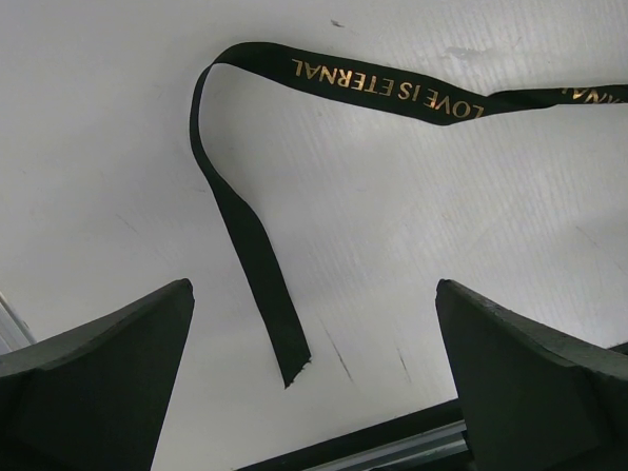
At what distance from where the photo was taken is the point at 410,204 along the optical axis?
0.861 feet

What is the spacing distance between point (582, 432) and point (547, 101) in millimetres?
223

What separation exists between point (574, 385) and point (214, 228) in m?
0.237

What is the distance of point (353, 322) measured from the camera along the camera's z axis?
29.1cm

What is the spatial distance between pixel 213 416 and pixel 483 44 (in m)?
0.319

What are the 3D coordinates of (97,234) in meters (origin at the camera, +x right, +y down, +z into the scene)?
(-0.148, -0.001, 0.282)

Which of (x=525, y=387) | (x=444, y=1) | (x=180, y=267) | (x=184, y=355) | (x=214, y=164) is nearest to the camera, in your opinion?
(x=525, y=387)

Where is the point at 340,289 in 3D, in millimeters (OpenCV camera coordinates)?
(18, 37, 283)

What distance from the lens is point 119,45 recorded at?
0.799 feet

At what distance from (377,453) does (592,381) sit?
0.994 ft

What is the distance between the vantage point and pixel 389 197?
0.859ft

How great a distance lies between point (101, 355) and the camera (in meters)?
0.088

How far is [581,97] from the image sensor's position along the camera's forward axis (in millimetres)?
236

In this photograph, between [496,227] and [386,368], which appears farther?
[386,368]

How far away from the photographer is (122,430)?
3.82 inches

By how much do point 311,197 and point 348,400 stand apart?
0.159 meters

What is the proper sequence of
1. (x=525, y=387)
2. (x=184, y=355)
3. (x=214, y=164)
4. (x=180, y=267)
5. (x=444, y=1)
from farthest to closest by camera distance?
(x=184, y=355) → (x=180, y=267) → (x=214, y=164) → (x=444, y=1) → (x=525, y=387)

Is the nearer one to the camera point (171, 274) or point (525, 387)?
point (525, 387)

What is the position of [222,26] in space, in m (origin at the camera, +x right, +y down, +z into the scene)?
(-0.052, -0.119, 0.237)

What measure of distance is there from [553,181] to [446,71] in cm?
9.6

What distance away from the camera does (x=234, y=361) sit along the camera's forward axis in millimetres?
307

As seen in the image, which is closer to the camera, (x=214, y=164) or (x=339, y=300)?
(x=214, y=164)

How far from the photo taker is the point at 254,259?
28.0 cm
